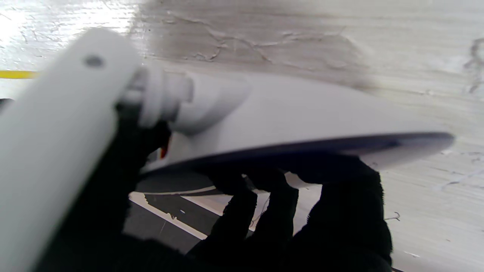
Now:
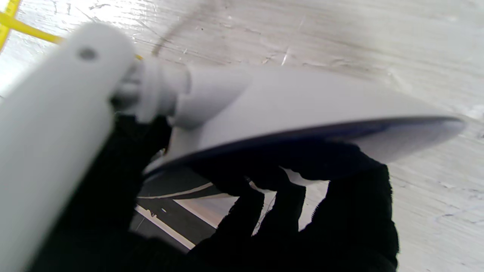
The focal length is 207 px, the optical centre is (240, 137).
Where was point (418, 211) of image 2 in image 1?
[420, 182]
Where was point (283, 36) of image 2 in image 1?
[225, 20]
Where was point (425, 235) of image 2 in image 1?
[435, 205]
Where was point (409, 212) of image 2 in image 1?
[411, 185]
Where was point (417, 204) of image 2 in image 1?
[417, 175]
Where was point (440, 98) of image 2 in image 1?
[409, 56]
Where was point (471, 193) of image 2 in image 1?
[473, 156]
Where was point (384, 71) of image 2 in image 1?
[339, 38]
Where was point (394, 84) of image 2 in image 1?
[354, 49]
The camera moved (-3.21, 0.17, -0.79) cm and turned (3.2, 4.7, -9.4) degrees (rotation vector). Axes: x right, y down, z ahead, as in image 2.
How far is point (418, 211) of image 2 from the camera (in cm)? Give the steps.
In image 1: (420, 182)
Lens distortion: small
With the camera's turn undone = (420, 182) rotated by (-3.2, -4.7, 9.4) degrees = (385, 217)
Disparity in x = 385 - 418 = -33 px
Pixels from centre = 385 - 240 = 145 px
Depth = (focal length · move right - pixels from centre · move ahead) / disparity = (207 · (-3.21) - 145 · (-0.79)) / (-33) = (-664.47 - (-114.55)) / (-33) = -549.92 / (-33) = 16.7 cm
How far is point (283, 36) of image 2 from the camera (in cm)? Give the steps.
In image 1: (225, 20)
Lens distortion: small
With the camera's turn undone = (225, 20) rotated by (-3.2, -4.7, 9.4) degrees = (227, 32)
Disparity in x = 227 - 283 = -56 px
Pixels from centre = 227 - 240 = -13 px
Depth = (focal length · move right - pixels from centre · move ahead) / disparity = (207 · (-3.21) - (-13) · (-0.79)) / (-56) = (-664.47 - 10.27) / (-56) = -674.74 / (-56) = 12.0 cm
